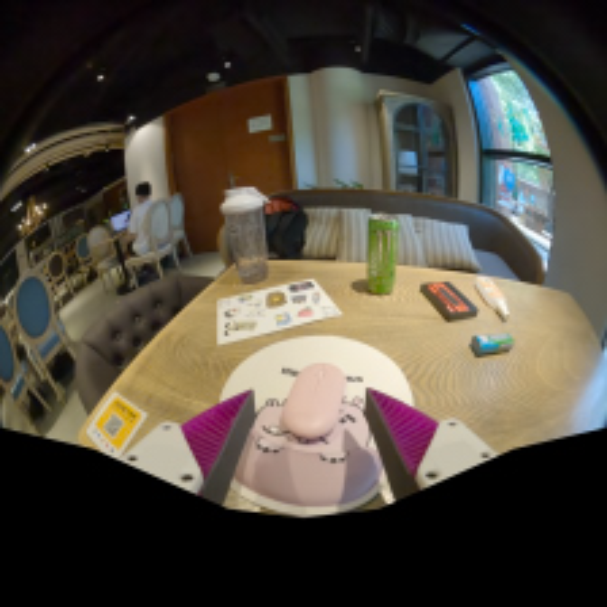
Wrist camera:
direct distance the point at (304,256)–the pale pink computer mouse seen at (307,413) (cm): 108.6
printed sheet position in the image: (277,307)
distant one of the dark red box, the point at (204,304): point at (204,304)
